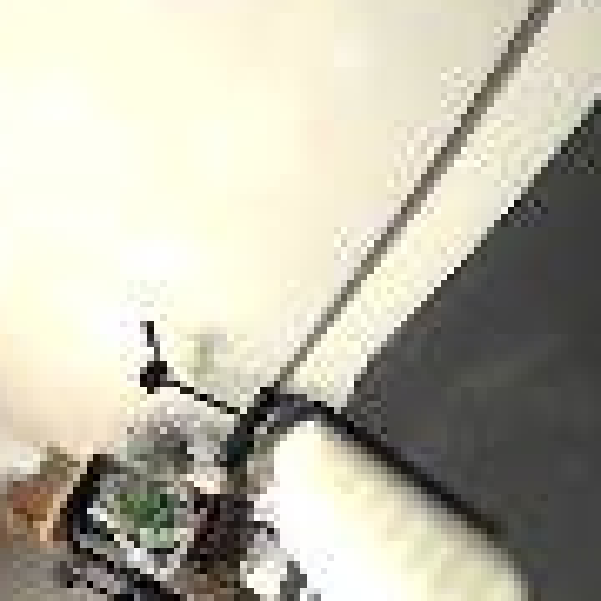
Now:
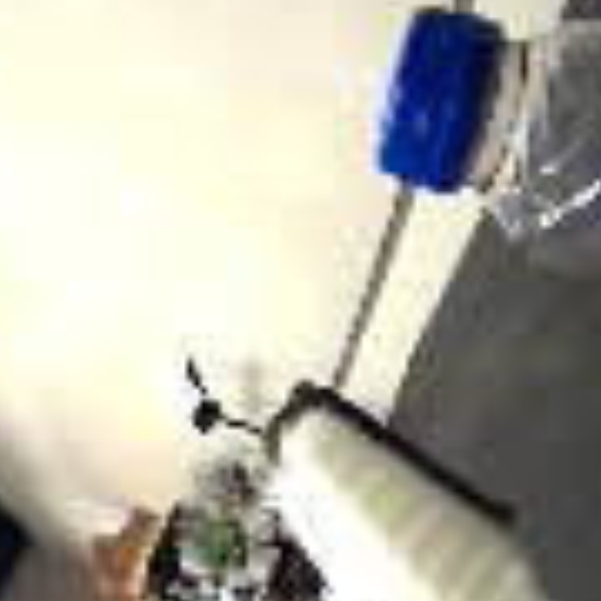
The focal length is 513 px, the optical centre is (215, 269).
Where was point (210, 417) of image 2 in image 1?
[157, 378]
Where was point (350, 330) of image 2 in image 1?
[320, 319]
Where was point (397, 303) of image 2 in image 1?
[374, 304]
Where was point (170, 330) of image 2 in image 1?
[117, 277]
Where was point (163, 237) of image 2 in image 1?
[149, 190]
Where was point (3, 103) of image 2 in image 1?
[6, 17]
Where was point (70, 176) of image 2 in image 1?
[62, 108]
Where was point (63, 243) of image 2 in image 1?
[37, 176]
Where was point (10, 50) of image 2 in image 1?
out of view
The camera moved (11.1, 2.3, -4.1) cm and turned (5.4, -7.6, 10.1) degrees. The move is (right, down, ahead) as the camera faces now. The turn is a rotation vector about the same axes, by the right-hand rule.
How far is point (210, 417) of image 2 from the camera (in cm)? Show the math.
Match in image 1: (157, 378)
Lens distortion: small
Corrected for the turn = (157, 378) rotated by (-5.4, 7.6, -10.1) degrees = (249, 432)
Shift in x = 249 − 210 = 39 px
Pixels from centre = 249 − 215 = 34 px
Depth = (focal length × move right − pixels from centre × move ahead) ÷ shift = (513 × 11.1 − 34 × (-4.1)) ÷ 39 = (5694.3 − (-139.4)) ÷ 39 = 5833.7 ÷ 39 = 149.6 cm
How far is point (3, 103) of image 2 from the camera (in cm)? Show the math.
Match in image 1: (6, 17)
Lens distortion: too large to triangulate
Depth ≈ 116.7 cm
